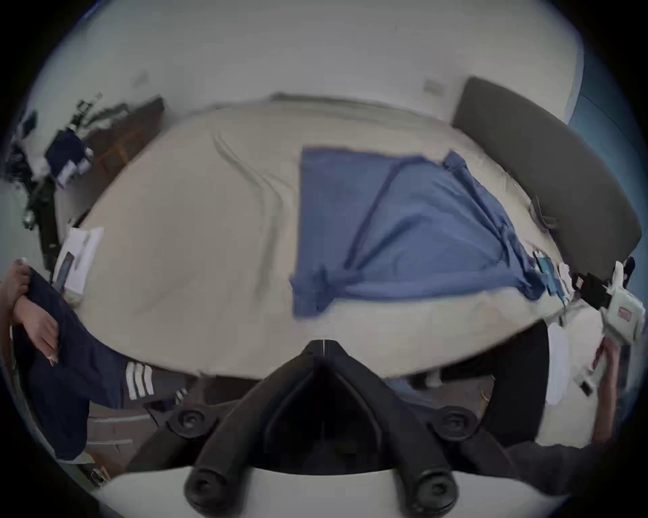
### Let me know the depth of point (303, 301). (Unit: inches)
10.0 inches

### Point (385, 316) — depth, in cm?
25.0 centimetres

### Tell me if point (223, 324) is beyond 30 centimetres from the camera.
no

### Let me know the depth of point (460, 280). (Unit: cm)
28.7 centimetres

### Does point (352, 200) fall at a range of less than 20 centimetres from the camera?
no

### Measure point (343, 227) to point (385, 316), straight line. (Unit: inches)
6.6 inches

